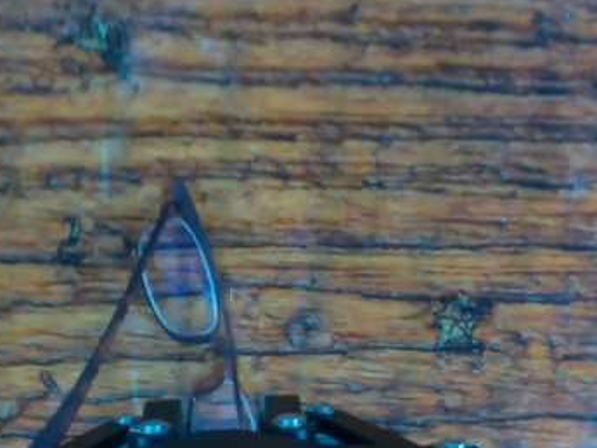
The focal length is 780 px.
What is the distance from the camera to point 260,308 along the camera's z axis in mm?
305

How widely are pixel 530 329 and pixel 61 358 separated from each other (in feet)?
0.610

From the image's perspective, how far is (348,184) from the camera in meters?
0.297

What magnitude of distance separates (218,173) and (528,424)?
16.6cm

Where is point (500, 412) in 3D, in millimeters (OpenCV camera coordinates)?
(82, 77, 331)

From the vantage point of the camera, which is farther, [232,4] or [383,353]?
[383,353]

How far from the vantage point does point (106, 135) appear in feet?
0.915

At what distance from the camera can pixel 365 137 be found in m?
0.294

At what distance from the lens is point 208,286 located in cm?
29.9

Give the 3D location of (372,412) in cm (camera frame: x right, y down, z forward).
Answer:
(3.0, 7.6, 32.3)

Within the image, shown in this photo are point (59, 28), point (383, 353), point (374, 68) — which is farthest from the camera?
point (383, 353)

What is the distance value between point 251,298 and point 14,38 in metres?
0.129

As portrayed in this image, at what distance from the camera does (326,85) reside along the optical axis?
0.286m

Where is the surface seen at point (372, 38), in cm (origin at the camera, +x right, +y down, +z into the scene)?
(2.7, -6.7, 28.5)

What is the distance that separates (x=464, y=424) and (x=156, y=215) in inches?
6.03

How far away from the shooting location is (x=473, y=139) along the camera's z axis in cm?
30.0

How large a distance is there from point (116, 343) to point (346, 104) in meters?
0.127

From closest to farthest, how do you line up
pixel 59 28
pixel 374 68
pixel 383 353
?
1. pixel 59 28
2. pixel 374 68
3. pixel 383 353

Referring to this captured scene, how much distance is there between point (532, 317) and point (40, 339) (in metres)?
0.194

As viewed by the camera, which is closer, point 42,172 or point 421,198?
point 42,172

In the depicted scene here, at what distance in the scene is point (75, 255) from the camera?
0.947 ft

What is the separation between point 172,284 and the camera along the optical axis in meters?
0.297

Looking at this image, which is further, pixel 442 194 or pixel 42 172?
pixel 442 194
